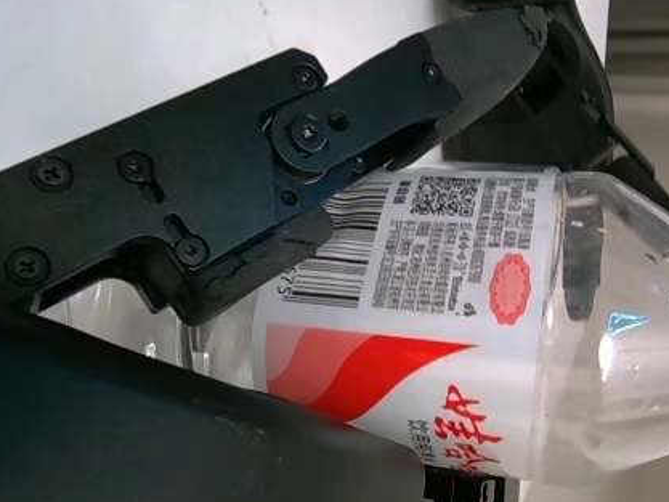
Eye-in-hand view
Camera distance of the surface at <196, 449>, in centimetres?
6.3 centimetres.
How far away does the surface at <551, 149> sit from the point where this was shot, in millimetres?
Its depth is about 285 millimetres.
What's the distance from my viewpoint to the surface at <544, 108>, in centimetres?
It's roughly 27.9 centimetres from the lens.
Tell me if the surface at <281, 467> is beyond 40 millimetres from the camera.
Yes.
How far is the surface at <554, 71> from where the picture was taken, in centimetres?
27.2 centimetres from the camera.
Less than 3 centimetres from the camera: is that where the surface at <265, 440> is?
No.
